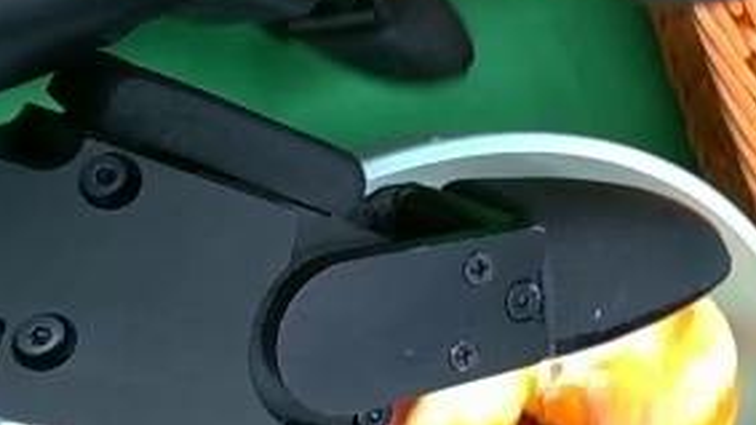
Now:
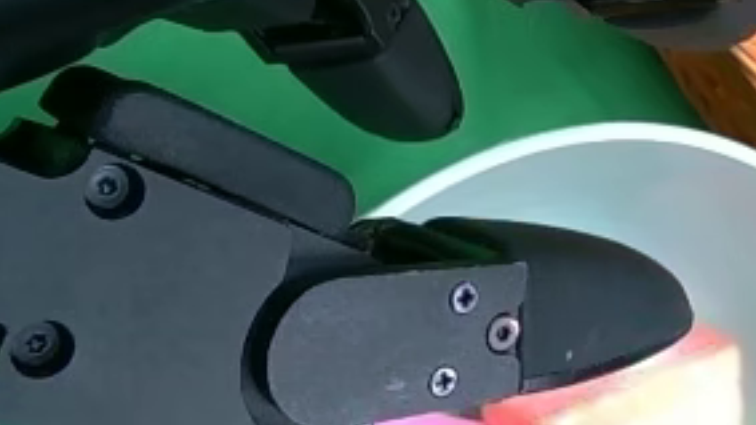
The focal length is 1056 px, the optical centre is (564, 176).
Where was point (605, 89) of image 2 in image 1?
[586, 42]
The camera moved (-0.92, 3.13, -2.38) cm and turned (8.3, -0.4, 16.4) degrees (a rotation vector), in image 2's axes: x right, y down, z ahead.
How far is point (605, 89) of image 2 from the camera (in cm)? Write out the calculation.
Same point in image 1: (586, 42)
Lens distortion: small
With the camera's turn undone = (586, 42) rotated by (-8.3, 0.4, -16.4) degrees = (576, 192)
Disparity in y = 192 − 89 = 103 px
Pixels from centre = 192 − 176 = 16 px
Depth = (focal length × move down − pixels from centre × move ahead) / disparity = (1056 × 3.13 − 16 × (-2.38)) / 103 = (3305.28 − (-38.08)) / 103 = 3343.36 / 103 = 32.5 cm
